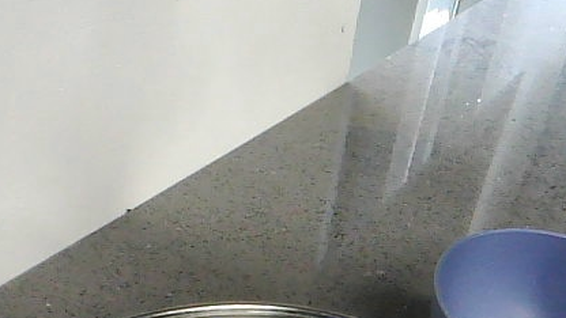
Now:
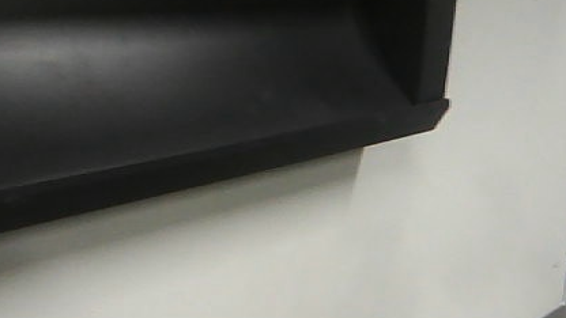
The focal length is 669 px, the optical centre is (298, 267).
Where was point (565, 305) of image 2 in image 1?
[348, 82]
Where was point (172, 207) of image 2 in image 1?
out of view
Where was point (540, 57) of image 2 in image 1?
out of view
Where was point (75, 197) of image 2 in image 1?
out of view
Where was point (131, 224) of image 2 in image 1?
out of view
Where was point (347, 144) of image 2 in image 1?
out of view
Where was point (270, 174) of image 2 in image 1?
out of view
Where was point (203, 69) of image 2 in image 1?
out of view
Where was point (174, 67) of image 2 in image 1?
out of view
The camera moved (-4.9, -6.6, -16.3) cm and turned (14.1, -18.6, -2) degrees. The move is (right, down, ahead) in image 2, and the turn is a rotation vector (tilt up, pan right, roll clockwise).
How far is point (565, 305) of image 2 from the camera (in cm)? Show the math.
Same point in image 1: (348, 82)
Lens distortion: small
With the camera's turn undone = (348, 82) rotated by (-14.1, 18.6, 2) degrees = (579, 251)
Parallax in y = 251 - 305 = -54 px
Pixels from centre = 251 - 267 = -16 px
Depth = (focal length * move down - pixels from centre * move ahead) / parallax = (669 * (-6.6) - (-16) * (-16.3)) / (-54) = (-4415.4 - 260.8) / (-54) = -4676.2 / (-54) = 86.6 cm
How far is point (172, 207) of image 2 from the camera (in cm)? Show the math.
Same point in image 1: out of view, so can't triangulate
Estimated depth ≈ 43.5 cm
